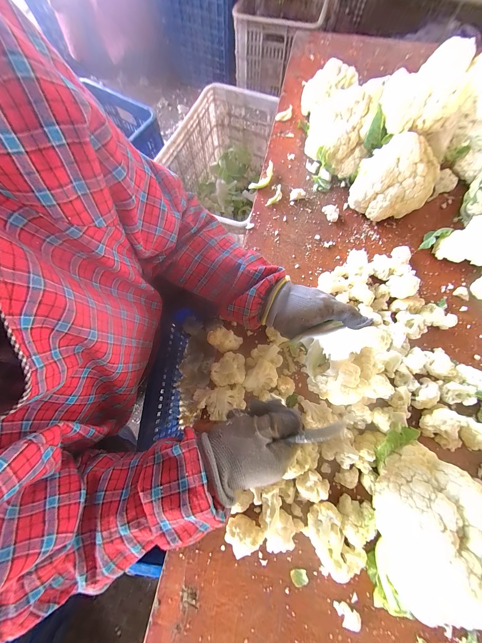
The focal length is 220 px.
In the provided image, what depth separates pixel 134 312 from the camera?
262mm

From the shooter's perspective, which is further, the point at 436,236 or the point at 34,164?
the point at 436,236

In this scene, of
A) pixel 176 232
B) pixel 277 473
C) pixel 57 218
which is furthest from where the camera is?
pixel 176 232

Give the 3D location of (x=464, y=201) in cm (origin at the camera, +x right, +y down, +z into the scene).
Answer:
(46.7, -25.1, 46.8)

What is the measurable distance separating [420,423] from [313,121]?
0.715 metres

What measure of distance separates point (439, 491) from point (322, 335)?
0.728ft

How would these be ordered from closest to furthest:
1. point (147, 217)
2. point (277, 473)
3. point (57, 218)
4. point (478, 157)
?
point (57, 218) → point (277, 473) → point (147, 217) → point (478, 157)

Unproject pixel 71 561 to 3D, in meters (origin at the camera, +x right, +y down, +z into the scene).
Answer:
(-0.139, 0.196, 0.183)

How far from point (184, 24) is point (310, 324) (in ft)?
5.126

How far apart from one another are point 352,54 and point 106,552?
120.1 centimetres

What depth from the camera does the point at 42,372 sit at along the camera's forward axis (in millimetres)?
158

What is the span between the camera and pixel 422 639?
0.291 metres

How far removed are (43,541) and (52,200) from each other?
23.4 centimetres

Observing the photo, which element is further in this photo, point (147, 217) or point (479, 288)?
point (479, 288)

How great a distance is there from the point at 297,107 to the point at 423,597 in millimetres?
940

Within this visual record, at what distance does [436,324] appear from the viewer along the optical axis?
398mm

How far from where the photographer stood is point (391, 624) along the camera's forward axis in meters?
0.293

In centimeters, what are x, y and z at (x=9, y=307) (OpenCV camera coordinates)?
(-14.5, -0.9, 14.0)

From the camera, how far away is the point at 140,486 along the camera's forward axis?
196 mm

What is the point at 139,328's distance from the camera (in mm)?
272

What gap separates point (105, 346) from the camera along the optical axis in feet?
0.679

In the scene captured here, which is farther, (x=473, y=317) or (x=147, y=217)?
(x=473, y=317)

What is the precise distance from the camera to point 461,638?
289mm
